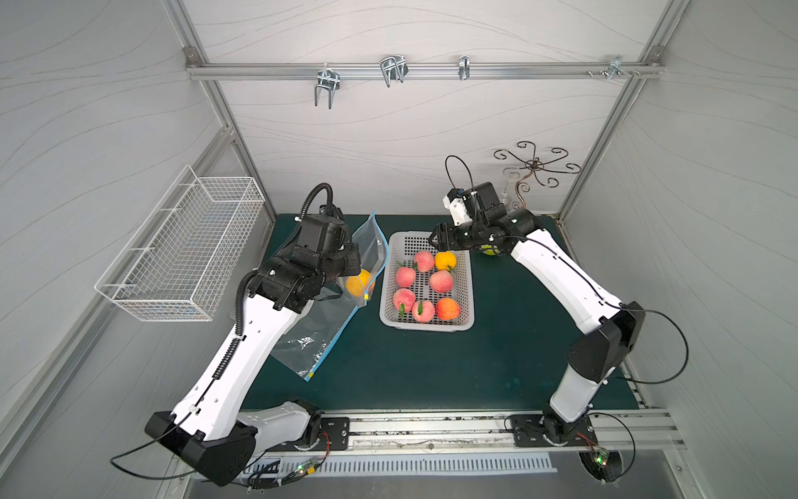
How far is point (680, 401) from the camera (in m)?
0.748
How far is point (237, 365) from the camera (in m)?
0.401
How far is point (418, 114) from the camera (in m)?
0.940
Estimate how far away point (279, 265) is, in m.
0.454
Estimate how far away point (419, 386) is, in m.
0.825
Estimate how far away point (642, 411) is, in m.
0.813
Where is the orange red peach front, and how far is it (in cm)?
(447, 309), 90.3 cm
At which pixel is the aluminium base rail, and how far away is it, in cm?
(454, 429), 76.5 cm
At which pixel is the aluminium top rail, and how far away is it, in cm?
(588, 71), 80.1 cm
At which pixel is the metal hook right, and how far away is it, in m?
(615, 67), 0.780 m
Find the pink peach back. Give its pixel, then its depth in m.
(424, 260), 1.016 m
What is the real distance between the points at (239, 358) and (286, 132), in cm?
79.8
